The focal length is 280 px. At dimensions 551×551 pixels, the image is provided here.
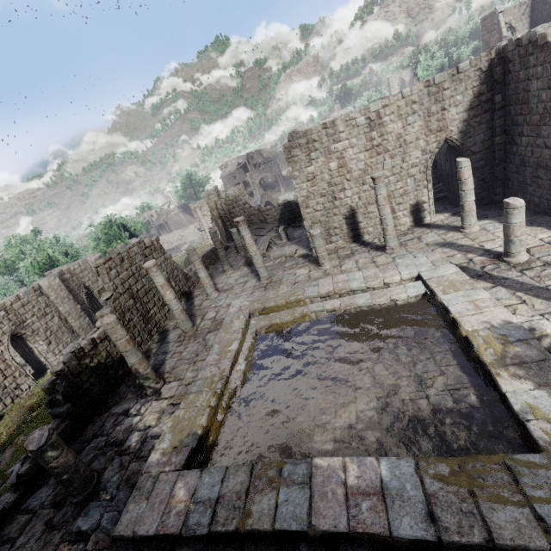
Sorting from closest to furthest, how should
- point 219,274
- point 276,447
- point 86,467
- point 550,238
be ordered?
point 276,447 < point 86,467 < point 550,238 < point 219,274

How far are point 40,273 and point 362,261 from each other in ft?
115

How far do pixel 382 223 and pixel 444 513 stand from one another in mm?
11217

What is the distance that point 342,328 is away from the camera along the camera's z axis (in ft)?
33.9

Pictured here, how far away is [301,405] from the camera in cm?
792

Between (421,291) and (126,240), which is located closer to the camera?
(421,291)

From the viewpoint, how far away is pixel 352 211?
16109mm

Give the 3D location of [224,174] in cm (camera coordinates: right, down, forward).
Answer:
(-1354, -2674, 7281)

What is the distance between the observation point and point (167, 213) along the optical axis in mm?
77562

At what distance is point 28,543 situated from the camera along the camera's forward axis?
690cm

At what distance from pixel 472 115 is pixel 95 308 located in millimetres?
33995

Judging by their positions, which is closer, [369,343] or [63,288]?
[369,343]

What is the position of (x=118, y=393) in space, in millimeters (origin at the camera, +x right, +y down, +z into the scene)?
(-6443, 4854, 11297)

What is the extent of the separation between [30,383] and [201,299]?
13.8 metres

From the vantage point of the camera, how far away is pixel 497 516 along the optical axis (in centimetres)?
414

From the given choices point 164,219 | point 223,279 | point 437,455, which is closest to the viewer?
point 437,455

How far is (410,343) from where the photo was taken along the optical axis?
8.55 metres

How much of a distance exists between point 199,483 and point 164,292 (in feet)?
27.0

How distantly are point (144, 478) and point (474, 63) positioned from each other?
791 inches

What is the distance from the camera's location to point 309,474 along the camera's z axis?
5.56 m

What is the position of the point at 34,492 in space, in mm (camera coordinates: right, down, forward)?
(-7267, 6539, 8320)

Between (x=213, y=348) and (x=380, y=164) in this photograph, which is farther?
(x=380, y=164)

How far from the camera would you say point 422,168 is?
1466 cm
